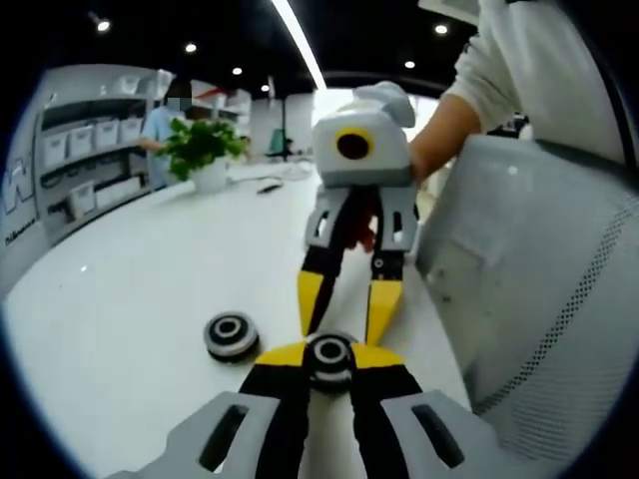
The z-distance from the camera to the spot at pixel x=344, y=90 is 419 cm.
Of the spot at pixel x=452, y=117 and the spot at pixel x=432, y=363, the one sitting further away is the spot at pixel x=452, y=117.
Along the optical axis, the spot at pixel x=456, y=107 lies beyond the spot at pixel x=223, y=345 by 10 cm.
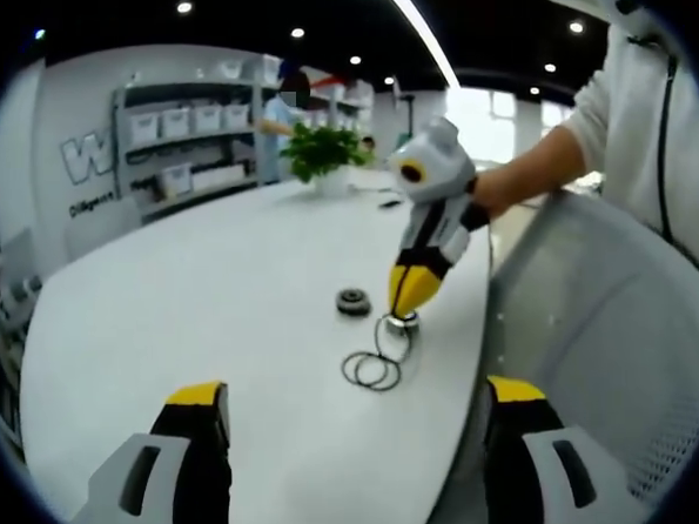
The z-distance from the camera to the spot at pixel x=529, y=281 is 28 cm.
Of the spot at pixel x=326, y=107 and the spot at pixel x=526, y=177, the one sitting further away is the spot at pixel x=326, y=107.
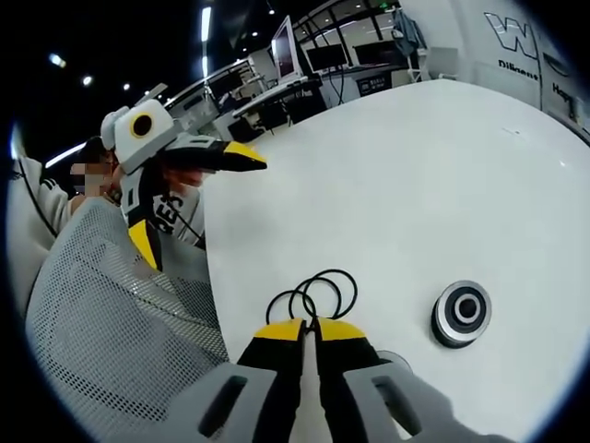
The z-distance from the camera to the spot at pixel x=240, y=133 is 326 cm.
Of the spot at pixel x=287, y=301 and the spot at pixel x=187, y=78, the one sitting further away is the spot at pixel x=187, y=78.
